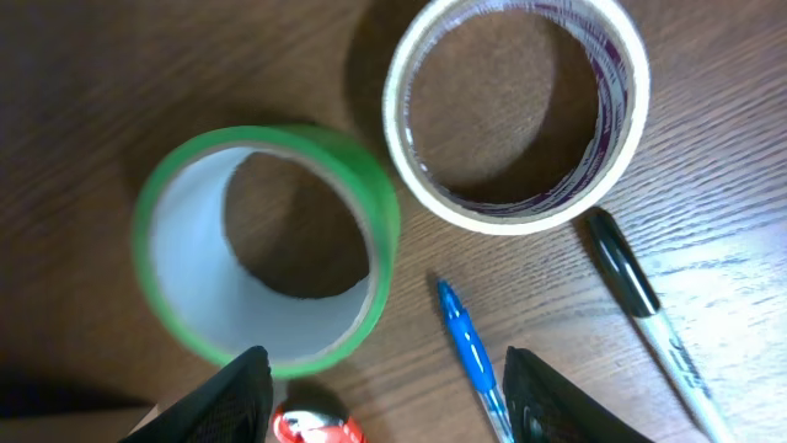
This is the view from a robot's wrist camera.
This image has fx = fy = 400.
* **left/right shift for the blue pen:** Right: 3.8 cm
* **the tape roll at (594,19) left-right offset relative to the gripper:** Right: 6.7 cm
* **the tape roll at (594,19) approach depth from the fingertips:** 7.5 cm
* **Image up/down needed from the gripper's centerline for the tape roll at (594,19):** Up
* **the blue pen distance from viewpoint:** 18.2 cm
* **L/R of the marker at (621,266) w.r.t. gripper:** Right
